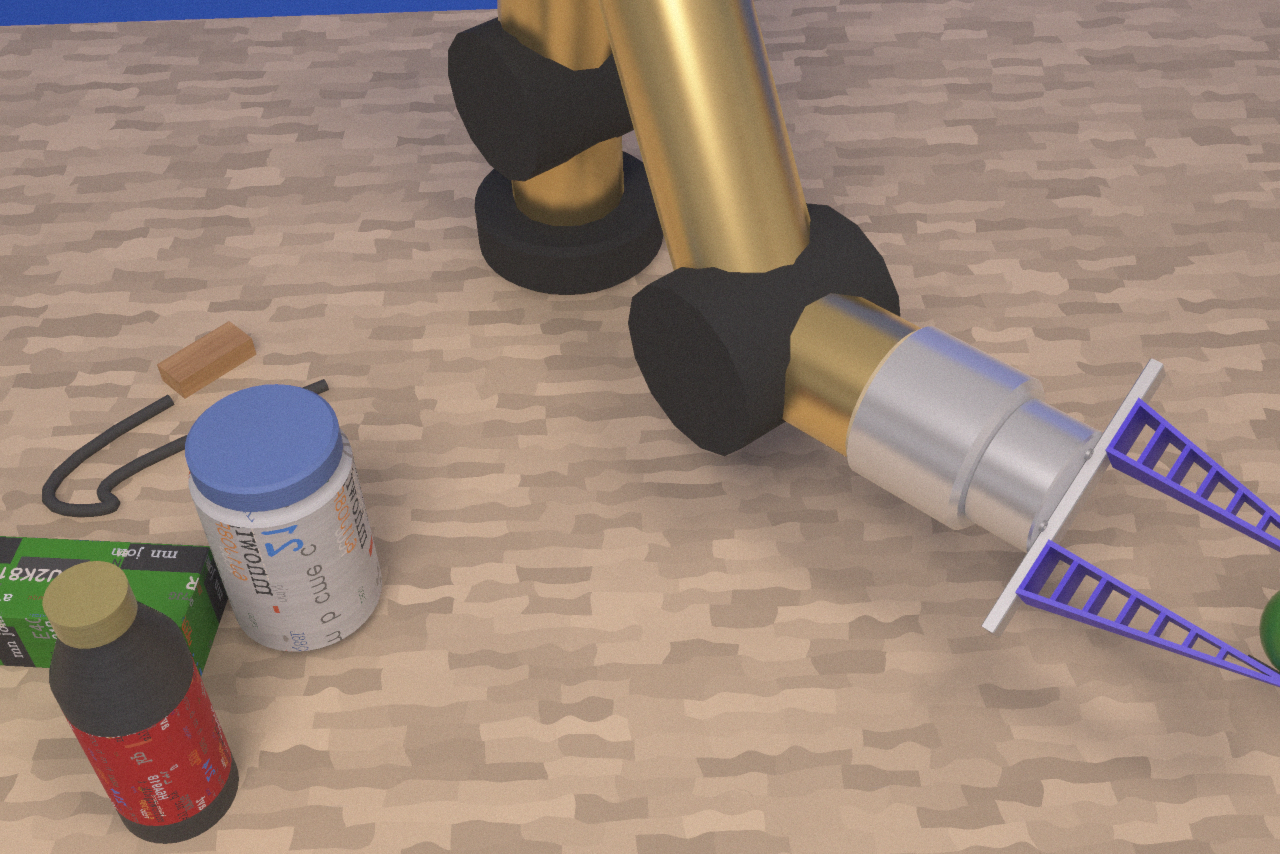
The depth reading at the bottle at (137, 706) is 0.546 m.
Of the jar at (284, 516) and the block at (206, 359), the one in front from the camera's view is the jar.
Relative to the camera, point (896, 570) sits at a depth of 0.703 m.
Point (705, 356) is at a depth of 0.630 m.
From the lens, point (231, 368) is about 0.811 m away.
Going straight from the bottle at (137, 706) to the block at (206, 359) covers 0.294 m.
